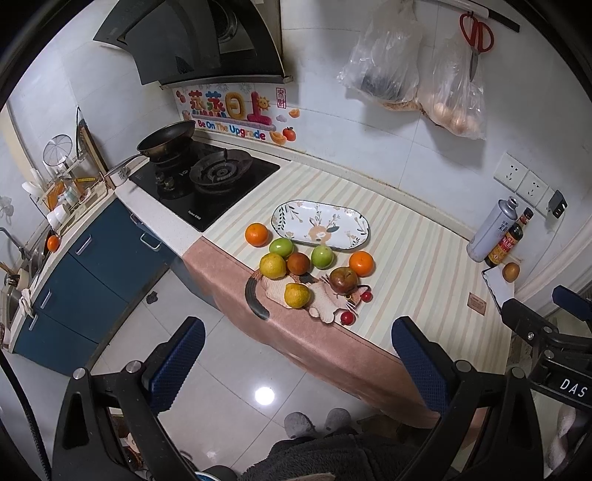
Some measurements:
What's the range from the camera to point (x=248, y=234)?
It's roughly 23.6 inches from the lens.
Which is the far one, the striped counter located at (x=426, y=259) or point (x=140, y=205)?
Probably point (x=140, y=205).
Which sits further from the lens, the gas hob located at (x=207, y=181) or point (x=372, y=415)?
Point (x=372, y=415), I'd say.
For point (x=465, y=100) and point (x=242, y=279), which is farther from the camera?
Point (x=242, y=279) is more distant.
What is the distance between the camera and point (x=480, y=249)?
Maybe 21.4 inches.
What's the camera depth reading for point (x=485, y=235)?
It's 20.0 inches away.
